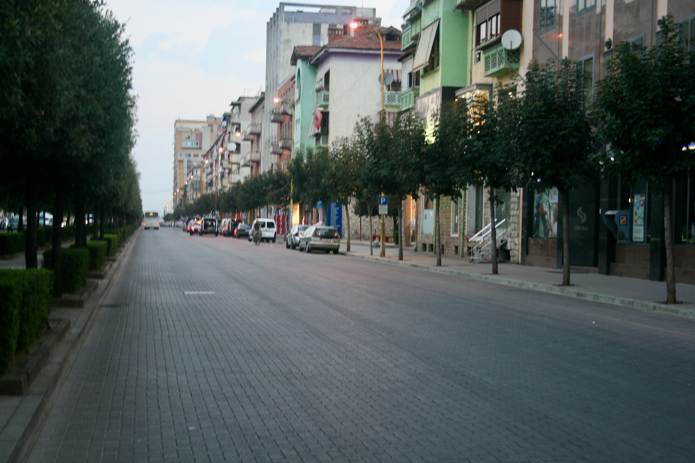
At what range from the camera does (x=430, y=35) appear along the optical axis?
1549 inches

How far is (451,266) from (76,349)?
68.3ft

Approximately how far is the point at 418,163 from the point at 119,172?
48.6ft

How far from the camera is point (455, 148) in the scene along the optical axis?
27.0 meters

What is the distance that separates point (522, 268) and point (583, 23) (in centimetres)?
896

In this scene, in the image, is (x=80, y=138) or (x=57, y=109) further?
(x=80, y=138)

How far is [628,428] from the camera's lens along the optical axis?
6.16 m

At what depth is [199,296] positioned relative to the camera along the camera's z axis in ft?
54.7

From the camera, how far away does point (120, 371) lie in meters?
8.36

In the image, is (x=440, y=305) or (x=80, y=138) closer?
(x=80, y=138)

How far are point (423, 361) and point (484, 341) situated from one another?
185cm

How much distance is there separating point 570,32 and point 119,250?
2279cm

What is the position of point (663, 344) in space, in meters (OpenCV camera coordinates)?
(4.58, 1.63, 10.80)

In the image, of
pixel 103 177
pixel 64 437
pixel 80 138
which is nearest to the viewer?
pixel 64 437

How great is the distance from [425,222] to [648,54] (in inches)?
1016

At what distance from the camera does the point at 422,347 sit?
32.7 feet

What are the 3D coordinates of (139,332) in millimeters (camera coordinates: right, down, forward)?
(-3144, 1521, 11258)

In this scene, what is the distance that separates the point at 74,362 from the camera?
29.0ft

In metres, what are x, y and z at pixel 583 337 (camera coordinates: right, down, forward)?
(3.54, 1.59, 11.22)

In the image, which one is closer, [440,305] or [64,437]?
[64,437]

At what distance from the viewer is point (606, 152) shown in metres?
17.2

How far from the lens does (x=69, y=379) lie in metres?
7.91

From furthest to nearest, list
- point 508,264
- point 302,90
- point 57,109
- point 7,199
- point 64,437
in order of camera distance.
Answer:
point 302,90 → point 508,264 → point 7,199 → point 57,109 → point 64,437
